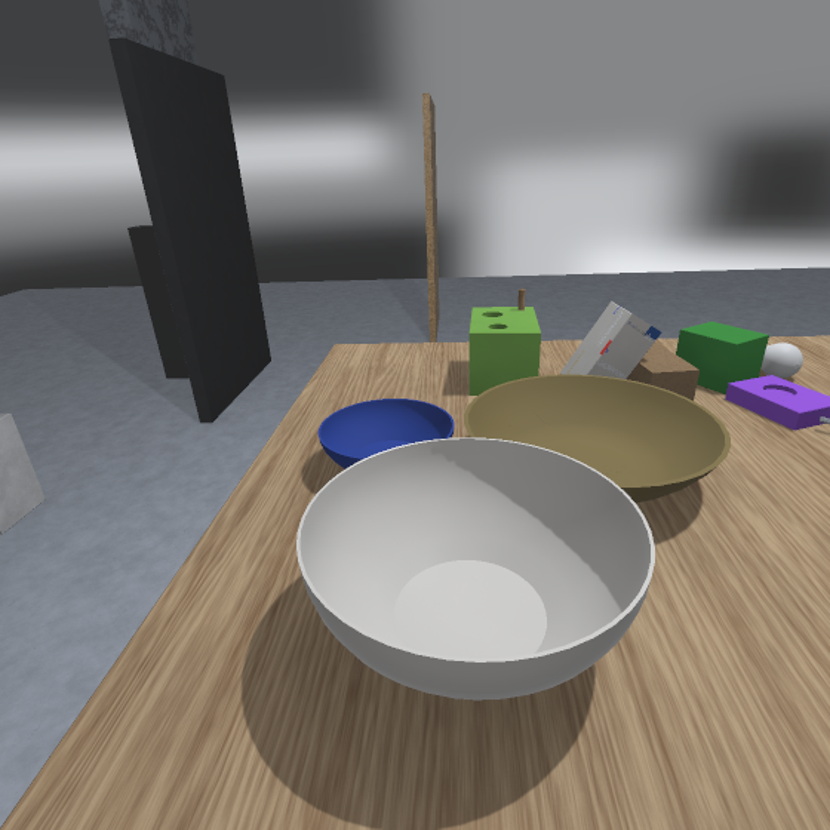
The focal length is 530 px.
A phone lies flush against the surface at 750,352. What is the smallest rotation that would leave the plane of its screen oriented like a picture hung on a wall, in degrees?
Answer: about 0 degrees
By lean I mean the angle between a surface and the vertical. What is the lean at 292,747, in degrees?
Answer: about 90 degrees
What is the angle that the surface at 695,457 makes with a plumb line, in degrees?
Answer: about 43 degrees
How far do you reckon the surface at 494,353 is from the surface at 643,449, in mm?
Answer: about 152 mm
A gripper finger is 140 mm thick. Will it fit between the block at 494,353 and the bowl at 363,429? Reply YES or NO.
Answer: NO
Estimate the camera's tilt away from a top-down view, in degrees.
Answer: about 65 degrees
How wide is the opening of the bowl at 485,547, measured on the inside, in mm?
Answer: about 139 mm
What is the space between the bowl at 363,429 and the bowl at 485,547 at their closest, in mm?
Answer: about 39 mm
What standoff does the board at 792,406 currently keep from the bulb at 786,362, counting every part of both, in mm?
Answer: about 22 mm
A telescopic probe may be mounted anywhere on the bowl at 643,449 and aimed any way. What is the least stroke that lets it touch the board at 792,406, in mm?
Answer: about 97 mm
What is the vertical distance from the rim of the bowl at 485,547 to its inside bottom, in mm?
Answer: about 52 mm
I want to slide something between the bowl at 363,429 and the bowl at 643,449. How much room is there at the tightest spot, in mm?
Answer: about 9 mm
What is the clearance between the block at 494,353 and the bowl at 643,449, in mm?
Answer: about 45 mm
